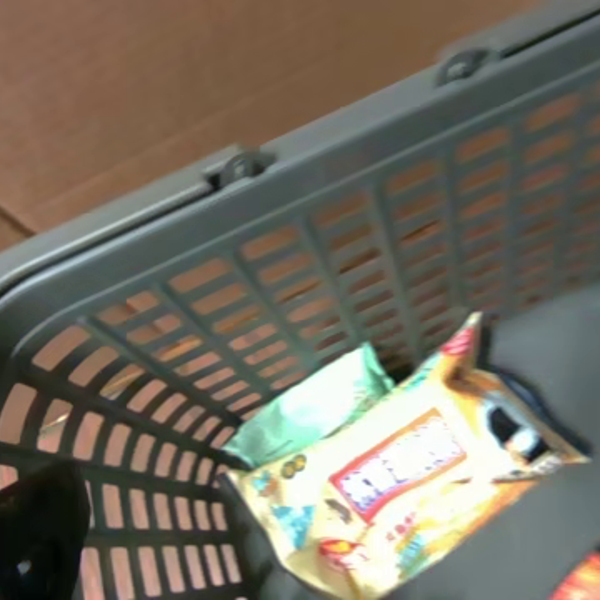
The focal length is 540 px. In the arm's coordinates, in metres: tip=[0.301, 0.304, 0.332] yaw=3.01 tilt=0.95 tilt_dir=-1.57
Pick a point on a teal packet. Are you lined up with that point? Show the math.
Teal packet: at (334, 397)
Going straight down, the gripper lands at: (419, 557)
Gap right in the image ≈ -0.050 m
Gap up in the image ≈ 0.096 m
Image right, in the arm's axes = (cos(yaw), sin(yaw)) = (cos(3.01), sin(3.01)) = (-0.991, 0.131)
Image up, in the arm's axes = (-sin(yaw), cos(yaw)) = (-0.131, -0.991)
Move = gap right · image right + gap up · image up = -0.050 · (-0.991, 0.131) + 0.096 · (-0.131, -0.991) = (0.037, -0.102) m
New position = tip + move = (0.301, 0.304) + (0.037, -0.102) = (0.338, 0.202) m
Distance to move = √(0.037² + (-0.102)²) = 0.109 m
Lined up (within 0.02 m)? 0.109 ≥ 0.02, so no
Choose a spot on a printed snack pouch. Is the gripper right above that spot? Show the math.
Printed snack pouch: at (367, 502)
Going straight down, the gripper lands at: (419, 557)
Gap right in the image ≈ -0.030 m
Gap up in the image ≈ 0.031 m
Image right, in the arm's axes = (cos(yaw), sin(yaw)) = (cos(3.01), sin(3.01)) = (-0.991, 0.131)
Image up, in the arm's axes = (-sin(yaw), cos(yaw)) = (-0.131, -0.991)
Move = gap right · image right + gap up · image up = -0.030 · (-0.991, 0.131) + 0.031 · (-0.131, -0.991) = (0.026, -0.035) m
New position = tip + move = (0.301, 0.304) + (0.026, -0.035) = (0.327, 0.269) m
Distance to move = √(0.026² + (-0.035)²) = 0.044 m
Lined up (within 0.02 m)? 0.044 ≥ 0.02, so no
